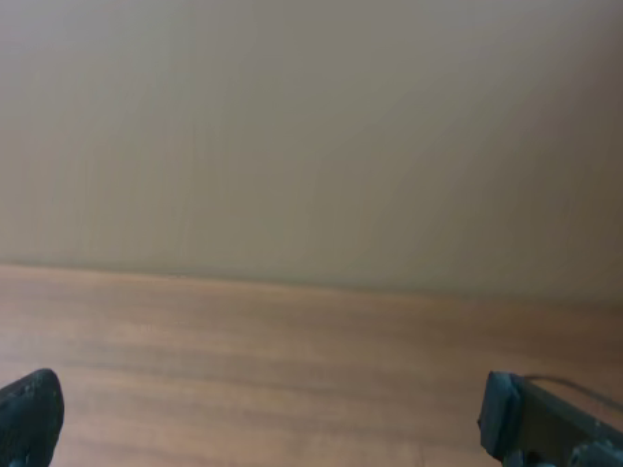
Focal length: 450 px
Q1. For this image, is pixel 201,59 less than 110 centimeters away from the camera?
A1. yep

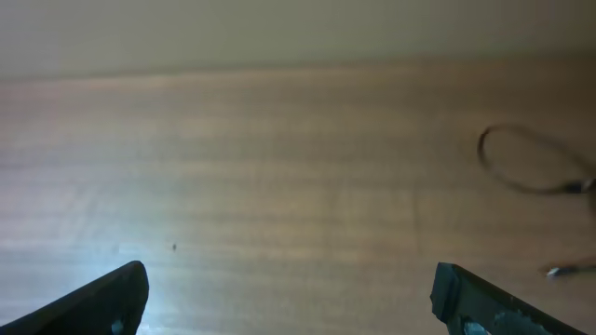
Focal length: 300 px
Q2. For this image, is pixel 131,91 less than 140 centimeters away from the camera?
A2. yep

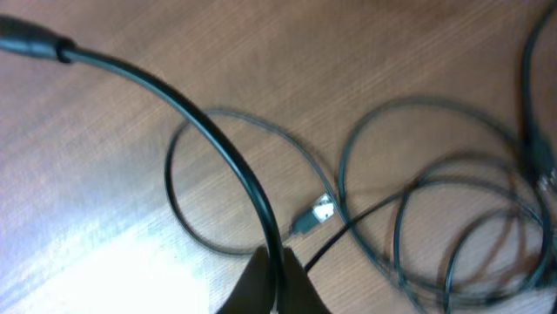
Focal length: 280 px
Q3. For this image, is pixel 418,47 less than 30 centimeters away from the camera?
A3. yep

